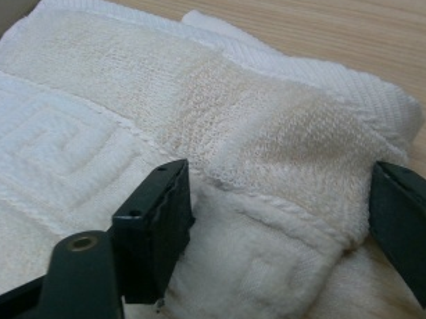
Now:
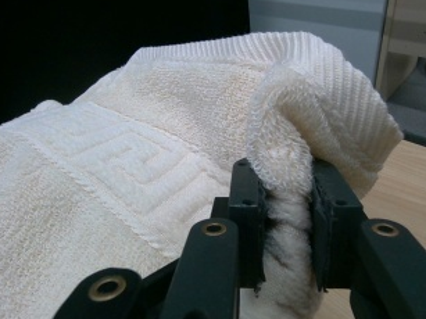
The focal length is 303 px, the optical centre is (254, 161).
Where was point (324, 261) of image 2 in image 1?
on the gripper
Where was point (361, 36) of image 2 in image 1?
out of view
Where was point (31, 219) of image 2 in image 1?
out of view
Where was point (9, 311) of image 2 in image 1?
out of view
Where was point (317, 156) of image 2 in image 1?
moved
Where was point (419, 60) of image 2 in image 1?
out of view
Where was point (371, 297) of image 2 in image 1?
on the gripper
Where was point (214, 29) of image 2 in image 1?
out of view
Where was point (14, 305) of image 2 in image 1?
out of view
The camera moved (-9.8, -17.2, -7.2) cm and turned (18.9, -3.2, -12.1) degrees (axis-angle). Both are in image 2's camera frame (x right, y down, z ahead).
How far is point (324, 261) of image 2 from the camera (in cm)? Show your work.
Same point in image 1: it moves with the camera, so can't triangulate
Depth ~ 7.7 cm
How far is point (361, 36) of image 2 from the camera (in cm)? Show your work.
Same point in image 1: out of view, so can't triangulate
Depth ~ 131.7 cm
